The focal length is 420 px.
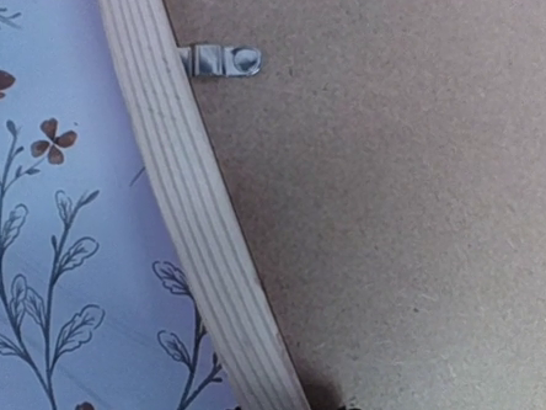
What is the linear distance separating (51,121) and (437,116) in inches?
4.12

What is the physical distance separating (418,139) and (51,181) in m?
0.10

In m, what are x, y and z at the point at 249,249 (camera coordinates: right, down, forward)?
(-0.006, 0.011, 0.101)

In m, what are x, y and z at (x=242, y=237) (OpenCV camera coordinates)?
(-0.007, 0.007, 0.091)

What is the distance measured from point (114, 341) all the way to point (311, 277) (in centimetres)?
5.3

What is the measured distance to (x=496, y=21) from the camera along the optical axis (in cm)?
11.7

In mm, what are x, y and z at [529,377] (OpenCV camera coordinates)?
(81, 54, 108)

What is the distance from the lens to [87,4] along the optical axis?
3.99 inches

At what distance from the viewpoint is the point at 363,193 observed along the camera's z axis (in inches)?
4.16

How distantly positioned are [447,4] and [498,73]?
0.03 m

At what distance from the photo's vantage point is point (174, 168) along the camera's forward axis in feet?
0.30

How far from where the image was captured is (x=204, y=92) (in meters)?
0.10

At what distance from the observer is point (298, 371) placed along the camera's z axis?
0.332 ft

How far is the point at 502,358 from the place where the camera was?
4.21 inches

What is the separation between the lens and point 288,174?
0.10 metres

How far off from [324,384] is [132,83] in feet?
0.29

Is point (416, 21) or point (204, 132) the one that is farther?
point (416, 21)

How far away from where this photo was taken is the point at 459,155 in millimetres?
109

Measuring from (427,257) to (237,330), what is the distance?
54 mm

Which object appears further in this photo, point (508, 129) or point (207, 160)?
point (508, 129)
